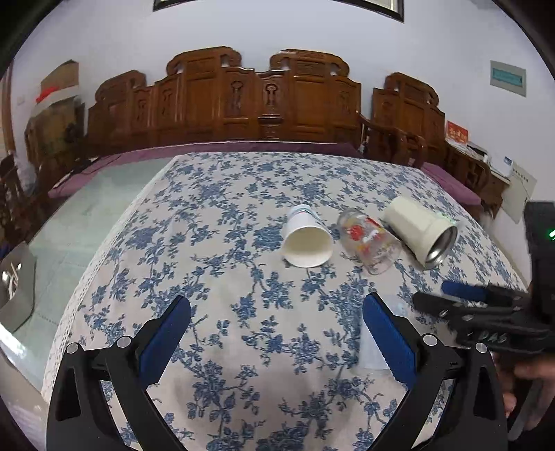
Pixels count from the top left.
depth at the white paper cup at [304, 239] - 28.6 cm.
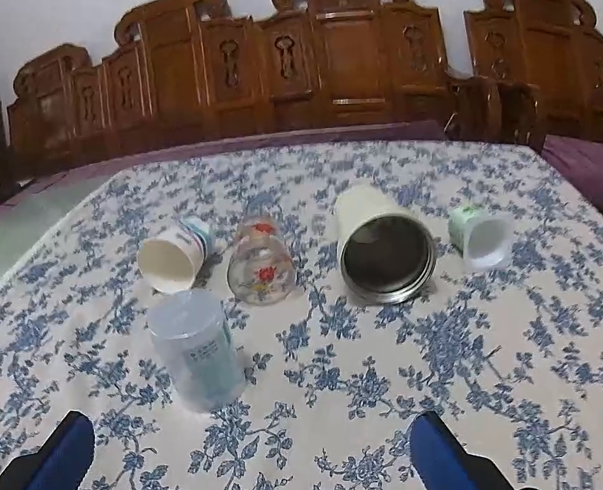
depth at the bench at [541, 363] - 27.9 cm.
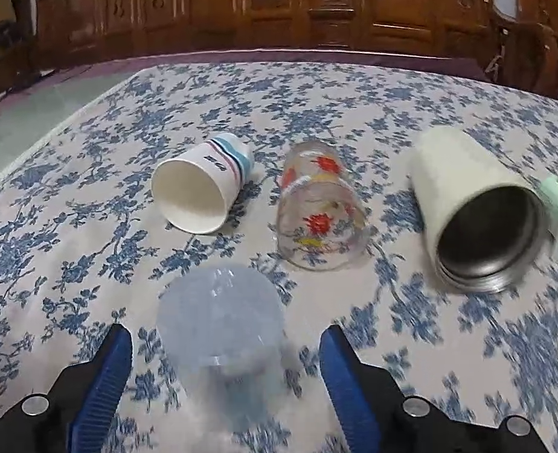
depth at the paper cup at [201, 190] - 29.4 cm.
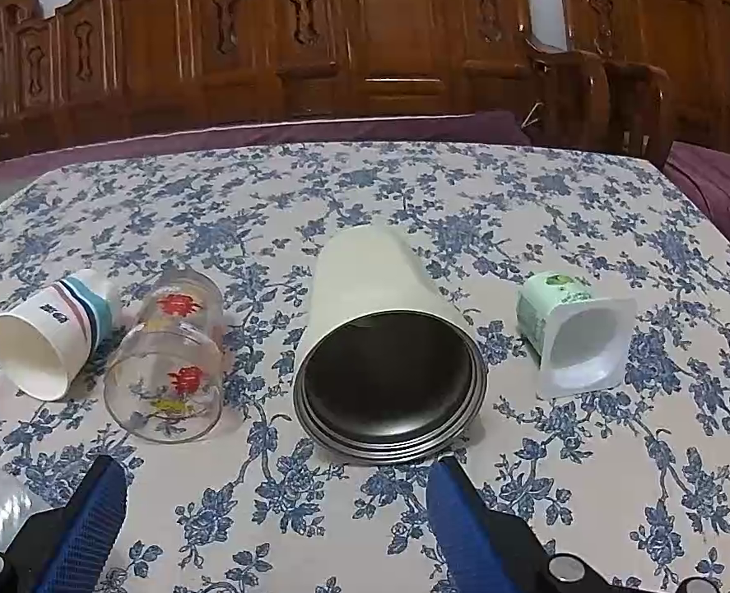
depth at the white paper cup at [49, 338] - 26.4 cm.
